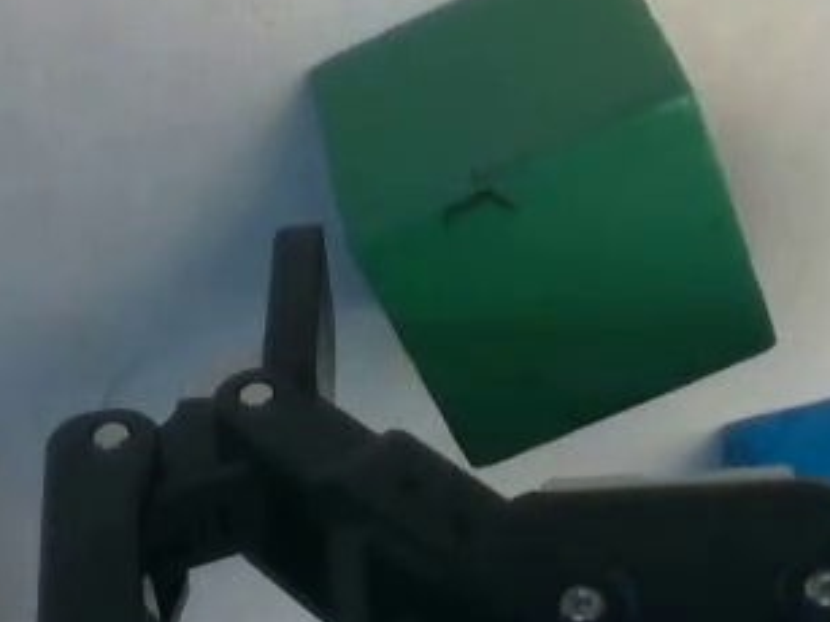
Work out how far the green block is from the camera's viewpoint.
221 millimeters
will need to grip the green block, how wide is it
50 millimeters
